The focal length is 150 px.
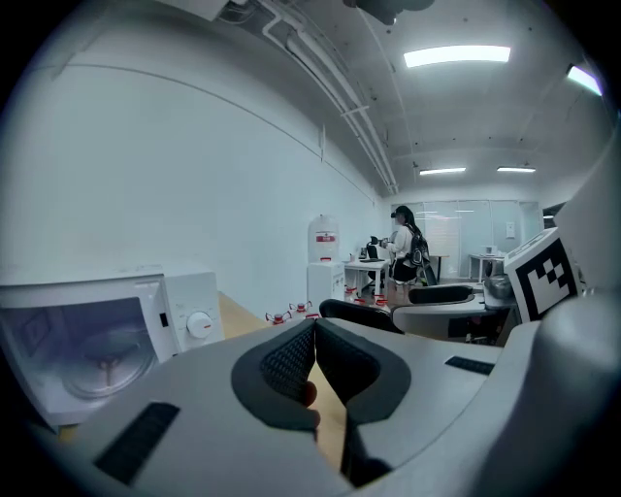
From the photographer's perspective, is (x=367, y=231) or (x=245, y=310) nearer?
(x=245, y=310)

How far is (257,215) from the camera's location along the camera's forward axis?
39.88 inches

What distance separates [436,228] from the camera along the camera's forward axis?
3.537 metres

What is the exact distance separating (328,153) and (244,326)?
2095mm

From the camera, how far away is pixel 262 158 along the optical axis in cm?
101.0

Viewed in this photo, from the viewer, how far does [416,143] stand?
2.801m

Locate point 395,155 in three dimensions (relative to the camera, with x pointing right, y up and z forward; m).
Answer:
(2.338, 2.555, 3.378)

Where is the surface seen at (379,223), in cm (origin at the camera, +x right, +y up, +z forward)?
(203.1, 69.6, 410.3)

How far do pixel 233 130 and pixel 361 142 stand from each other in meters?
2.013

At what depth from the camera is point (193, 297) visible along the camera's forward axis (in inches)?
6.97

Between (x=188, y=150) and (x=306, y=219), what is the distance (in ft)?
3.625

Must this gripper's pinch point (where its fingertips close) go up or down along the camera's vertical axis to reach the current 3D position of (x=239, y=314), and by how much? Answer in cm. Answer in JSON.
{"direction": "down", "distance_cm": 22.6}

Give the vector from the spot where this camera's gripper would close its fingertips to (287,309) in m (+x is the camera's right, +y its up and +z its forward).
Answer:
(-0.224, -0.508, 1.143)

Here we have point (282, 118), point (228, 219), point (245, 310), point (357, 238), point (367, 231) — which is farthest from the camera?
point (367, 231)

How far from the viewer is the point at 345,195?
86.34 inches

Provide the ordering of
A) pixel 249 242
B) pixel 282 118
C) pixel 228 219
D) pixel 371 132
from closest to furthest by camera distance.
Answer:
1. pixel 228 219
2. pixel 249 242
3. pixel 282 118
4. pixel 371 132

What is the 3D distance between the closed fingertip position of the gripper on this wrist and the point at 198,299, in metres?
0.197

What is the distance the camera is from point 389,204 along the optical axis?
14.127 feet

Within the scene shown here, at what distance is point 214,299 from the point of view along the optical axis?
8.17 inches

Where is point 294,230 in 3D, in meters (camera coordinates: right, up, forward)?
(-0.156, 0.151, 1.320)

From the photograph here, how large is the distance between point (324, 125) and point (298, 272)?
6.336ft

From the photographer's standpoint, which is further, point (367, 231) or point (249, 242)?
point (367, 231)

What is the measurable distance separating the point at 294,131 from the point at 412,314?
1.726 metres

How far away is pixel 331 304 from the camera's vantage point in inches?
26.63

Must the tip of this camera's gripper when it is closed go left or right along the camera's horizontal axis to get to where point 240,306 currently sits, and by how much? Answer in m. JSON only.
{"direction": "left", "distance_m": 0.347}

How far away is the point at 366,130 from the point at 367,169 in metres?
1.414

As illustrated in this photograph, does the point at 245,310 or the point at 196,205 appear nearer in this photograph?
the point at 245,310
